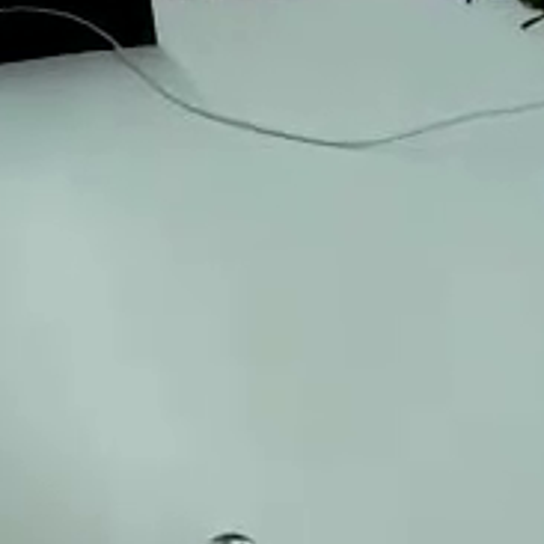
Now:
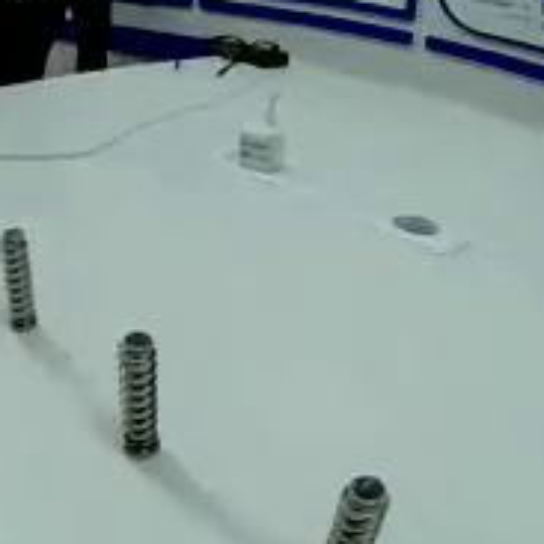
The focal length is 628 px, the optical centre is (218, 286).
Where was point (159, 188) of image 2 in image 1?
[481, 255]
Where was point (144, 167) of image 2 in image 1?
[454, 196]
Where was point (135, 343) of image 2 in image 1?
out of view
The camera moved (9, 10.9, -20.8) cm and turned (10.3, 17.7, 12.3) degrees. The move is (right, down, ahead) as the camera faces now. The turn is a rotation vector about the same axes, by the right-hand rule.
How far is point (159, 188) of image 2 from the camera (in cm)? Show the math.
In image 1: (481, 255)
Lens distortion: too large to triangulate
Depth ≈ 54.4 cm
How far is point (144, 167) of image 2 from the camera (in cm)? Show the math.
In image 1: (454, 196)
Lens distortion: too large to triangulate
Depth ≈ 58.9 cm
